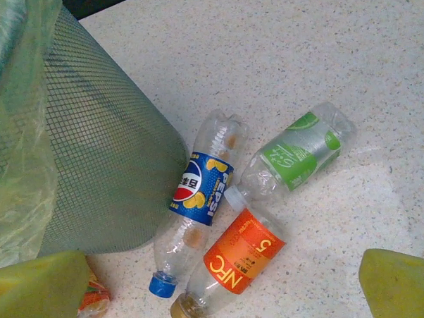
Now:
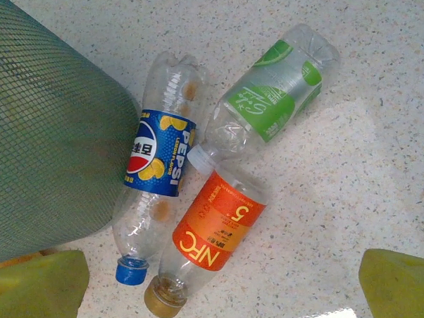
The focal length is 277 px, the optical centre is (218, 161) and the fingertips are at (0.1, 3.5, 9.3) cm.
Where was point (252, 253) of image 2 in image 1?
[268, 286]
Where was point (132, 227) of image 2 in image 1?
[172, 246]
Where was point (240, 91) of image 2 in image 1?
[274, 147]
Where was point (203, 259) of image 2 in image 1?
[227, 280]
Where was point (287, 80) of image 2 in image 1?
[312, 143]
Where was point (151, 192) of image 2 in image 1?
[192, 219]
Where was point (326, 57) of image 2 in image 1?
[345, 129]
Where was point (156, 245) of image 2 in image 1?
[184, 267]
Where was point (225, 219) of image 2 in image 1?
[251, 249]
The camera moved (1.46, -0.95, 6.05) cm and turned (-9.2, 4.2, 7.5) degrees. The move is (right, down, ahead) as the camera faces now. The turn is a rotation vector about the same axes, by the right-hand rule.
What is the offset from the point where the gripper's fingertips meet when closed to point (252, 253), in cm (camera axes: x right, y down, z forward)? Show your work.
Match in image 1: (268, 286)
Lens distortion: small
Corrected for the turn = (268, 286) rotated by (9.2, -4.2, -7.5) degrees = (257, 229)
Shift in y = 229 − 253 = -24 px
Pixels from centre = 229 − 161 = 68 px
Depth = (focal length × move down − pixels from centre × move ahead) / shift = (277 × (-0.95) − 68 × 6.05) / (-24) = (-263.15 − 411.4) / (-24) = -674.55 / (-24) = 28.1 cm
Right of the camera = (x − centre x) × depth / focal length = (252 − 218) × 28.1 / 277 = 3.4 cm
Down from the camera = (y − centre y) × depth / focal length = (253 − 161) × 28.1 / 277 = 9.3 cm
Offset = (right, down, depth) − fingertips = (3.4, 9.3, 28.1) − (0.1, 3.5, 9.3) = (3.3, 5.8, 18.8) cm
If I closed now, would that point be between the fingertips? no
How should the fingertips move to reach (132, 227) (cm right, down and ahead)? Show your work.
Match in image 1: (172, 246)
Lens distortion: small
Corrected for the turn = (172, 246) rotated by (9.2, -4.2, -7.5) degrees = (161, 207)
Shift in x = 161 − 132 = 29 px
Pixels from centre = 161 − 218 = -57 px
Depth = (focal length × move right − pixels from centre × move ahead) / shift = (277 × 1.46 − (-57) × 6.05) / 29 = (404.42 − (-344.85)) / 29 = 749.27 / 29 = 25.8 cm
Right of the camera = (x − centre x) × depth / focal length = (132 − 218) × 25.8 / 277 = -8.0 cm
Down from the camera = (y − centre y) × depth / focal length = (227 − 161) × 25.8 / 277 = 6.1 cm
Offset = (right, down, depth) − fingertips = (-8.0, 6.1, 25.8) − (0.1, 3.5, 9.3) = (-8.1, 2.6, 16.5) cm
If I closed now, would that point be between the fingertips? no
